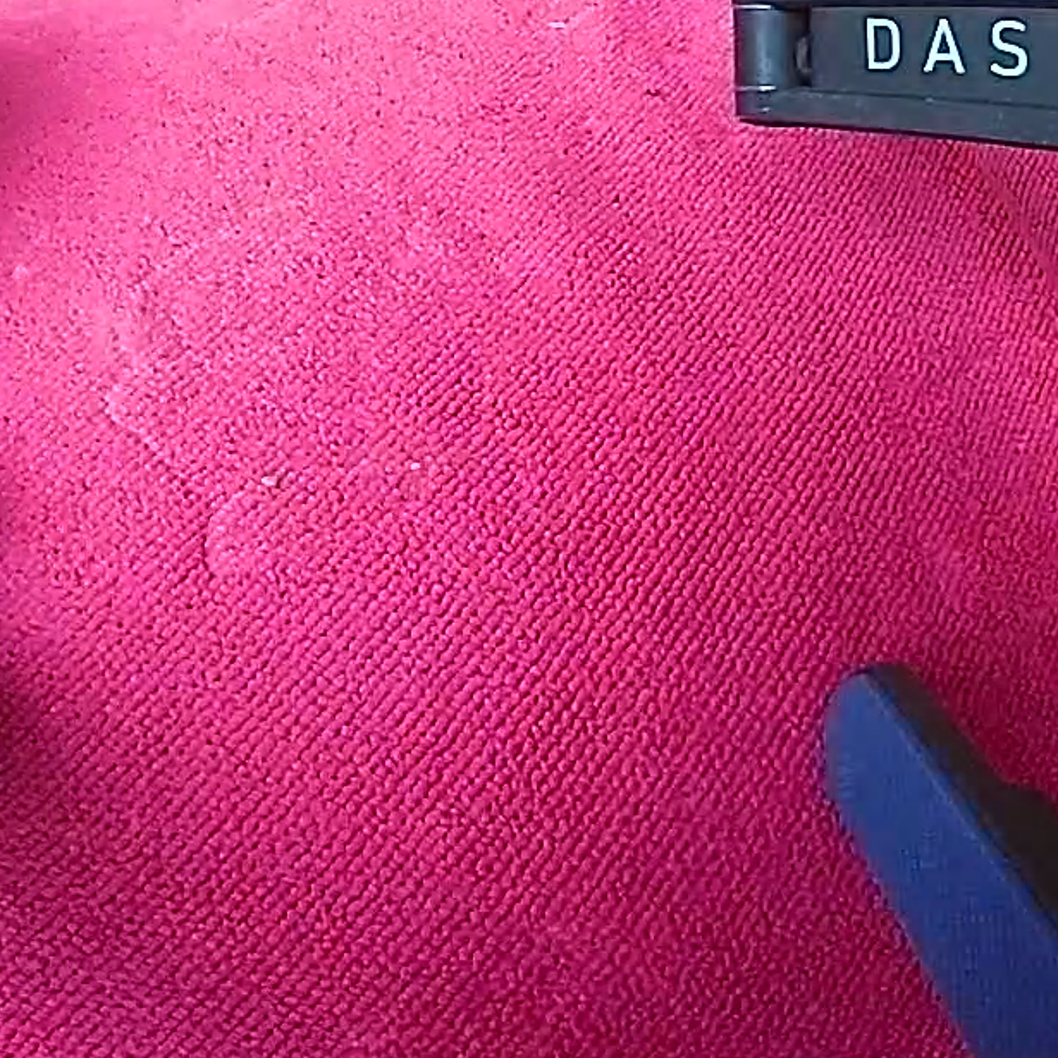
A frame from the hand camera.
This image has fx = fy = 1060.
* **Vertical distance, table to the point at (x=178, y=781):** 0 cm.
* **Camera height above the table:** 12 cm.
